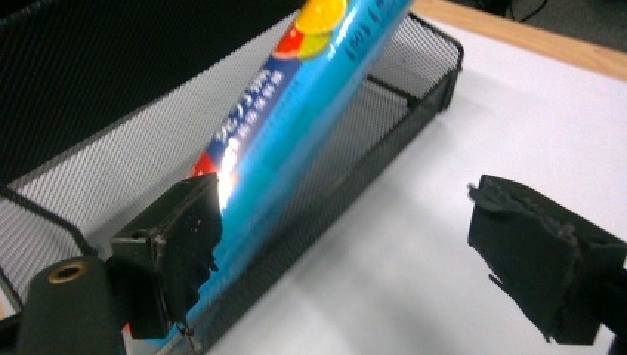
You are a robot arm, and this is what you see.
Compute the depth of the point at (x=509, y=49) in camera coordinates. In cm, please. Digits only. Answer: 33.0
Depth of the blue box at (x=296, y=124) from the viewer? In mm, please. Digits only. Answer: 179
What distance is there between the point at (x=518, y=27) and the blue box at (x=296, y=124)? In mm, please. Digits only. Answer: 335
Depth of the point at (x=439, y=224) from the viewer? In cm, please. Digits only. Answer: 23.7
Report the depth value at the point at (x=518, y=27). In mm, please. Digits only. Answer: 362
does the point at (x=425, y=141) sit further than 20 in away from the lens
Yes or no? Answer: no
